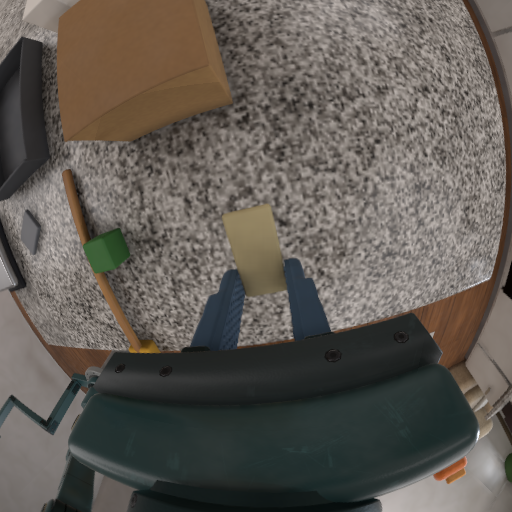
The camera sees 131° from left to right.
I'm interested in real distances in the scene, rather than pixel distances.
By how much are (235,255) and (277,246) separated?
0.088 feet

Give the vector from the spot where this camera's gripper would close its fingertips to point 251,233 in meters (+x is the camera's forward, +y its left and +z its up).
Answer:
(-0.019, 0.008, 0.027)

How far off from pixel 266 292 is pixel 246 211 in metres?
0.06

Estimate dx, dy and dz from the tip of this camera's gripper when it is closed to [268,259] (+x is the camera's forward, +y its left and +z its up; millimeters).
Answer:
(-12, -3, 12)

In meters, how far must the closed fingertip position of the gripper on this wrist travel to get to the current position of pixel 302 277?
0.04

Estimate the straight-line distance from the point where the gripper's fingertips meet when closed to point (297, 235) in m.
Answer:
0.10

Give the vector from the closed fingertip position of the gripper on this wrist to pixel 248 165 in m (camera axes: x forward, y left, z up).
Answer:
(0.057, 0.013, 0.104)

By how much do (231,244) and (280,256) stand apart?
1.23 inches

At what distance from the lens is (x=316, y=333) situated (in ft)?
0.26

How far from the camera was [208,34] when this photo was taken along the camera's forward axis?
0.10 metres

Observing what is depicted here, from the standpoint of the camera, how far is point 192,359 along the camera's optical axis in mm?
63

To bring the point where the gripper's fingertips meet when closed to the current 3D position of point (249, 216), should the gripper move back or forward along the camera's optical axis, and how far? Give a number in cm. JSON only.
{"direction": "back", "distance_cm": 2.3}

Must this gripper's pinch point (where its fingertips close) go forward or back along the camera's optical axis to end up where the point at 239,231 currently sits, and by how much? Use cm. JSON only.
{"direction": "back", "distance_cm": 1.9}

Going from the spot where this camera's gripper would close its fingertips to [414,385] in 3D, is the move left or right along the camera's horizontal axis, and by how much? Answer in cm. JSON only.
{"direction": "right", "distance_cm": 3.1}

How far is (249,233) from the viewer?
13.3cm

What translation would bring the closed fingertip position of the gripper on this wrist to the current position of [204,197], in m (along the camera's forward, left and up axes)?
(0.072, 0.059, 0.075)

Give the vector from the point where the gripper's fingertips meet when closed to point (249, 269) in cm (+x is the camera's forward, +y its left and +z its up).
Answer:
(-0.9, 0.9, 0.5)

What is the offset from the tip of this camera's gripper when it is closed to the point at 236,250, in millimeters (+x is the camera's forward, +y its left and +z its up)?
(-14, 17, 17)

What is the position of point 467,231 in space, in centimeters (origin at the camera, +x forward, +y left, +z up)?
(22.0, -30.7, 3.6)

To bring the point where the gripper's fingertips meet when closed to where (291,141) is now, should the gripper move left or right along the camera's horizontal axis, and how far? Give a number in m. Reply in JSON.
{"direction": "right", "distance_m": 0.029}
